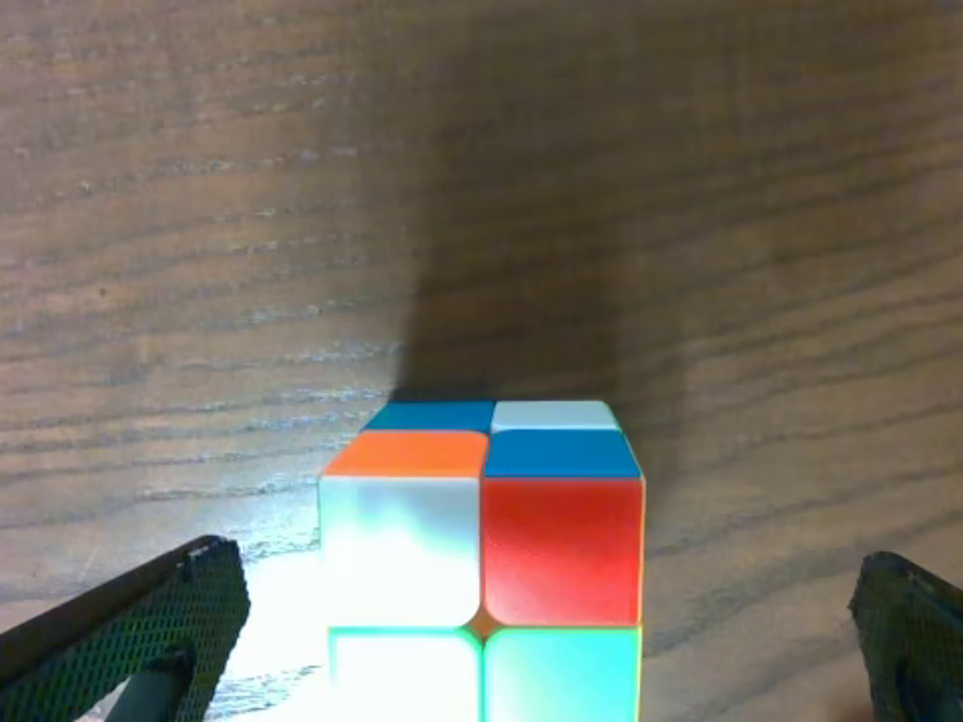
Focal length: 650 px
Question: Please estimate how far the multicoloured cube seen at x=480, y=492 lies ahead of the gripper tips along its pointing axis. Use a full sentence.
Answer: The multicoloured cube seen at x=480, y=492 lies ahead of the gripper tips, along the gripper axis, by 0.9 centimetres.

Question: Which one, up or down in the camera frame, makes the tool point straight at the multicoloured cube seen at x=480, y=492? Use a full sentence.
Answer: To aim directly at the multicoloured cube seen at x=480, y=492, the end effector must shift, in its own camera frame, up.

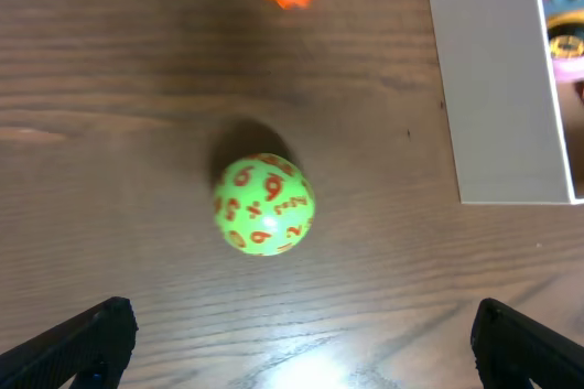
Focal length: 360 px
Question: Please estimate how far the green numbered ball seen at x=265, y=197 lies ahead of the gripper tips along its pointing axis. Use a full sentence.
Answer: The green numbered ball seen at x=265, y=197 lies ahead of the gripper tips, along the gripper axis, by 11.2 centimetres.

